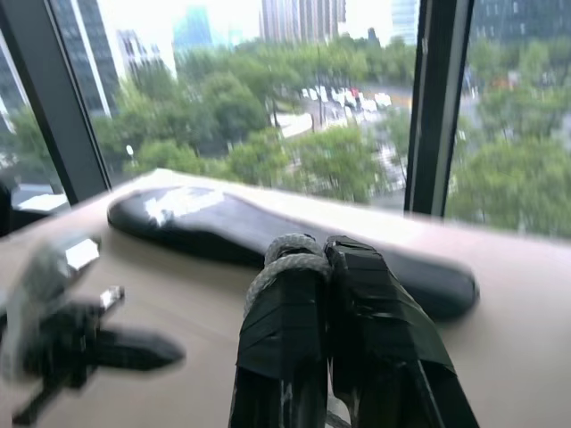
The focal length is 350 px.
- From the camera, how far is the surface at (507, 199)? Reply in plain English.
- I'd estimate 89.1 centimeters.
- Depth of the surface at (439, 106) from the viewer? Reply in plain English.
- The depth is 79.7 centimeters.
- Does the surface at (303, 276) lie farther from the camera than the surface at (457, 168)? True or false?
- False.
